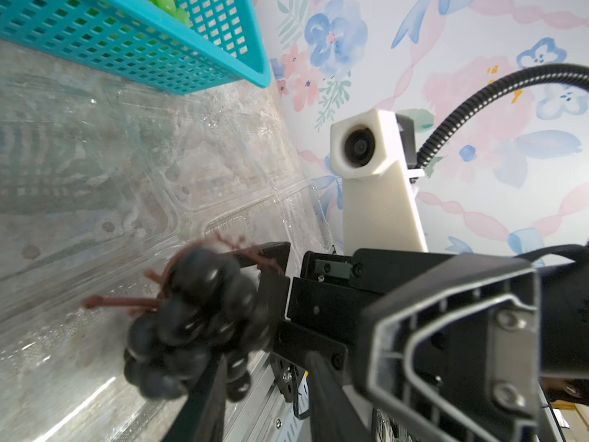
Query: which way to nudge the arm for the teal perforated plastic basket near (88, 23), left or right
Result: left
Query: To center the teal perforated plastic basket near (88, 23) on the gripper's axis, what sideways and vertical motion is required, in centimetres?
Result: You'd move 11.2 cm left and 11.7 cm up.
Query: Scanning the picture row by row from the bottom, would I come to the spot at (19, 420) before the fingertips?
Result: Yes.
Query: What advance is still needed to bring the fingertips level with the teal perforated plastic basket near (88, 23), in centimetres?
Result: 13.1 cm or so.
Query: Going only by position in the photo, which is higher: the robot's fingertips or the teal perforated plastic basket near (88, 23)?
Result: The teal perforated plastic basket near (88, 23) is higher in the photo.
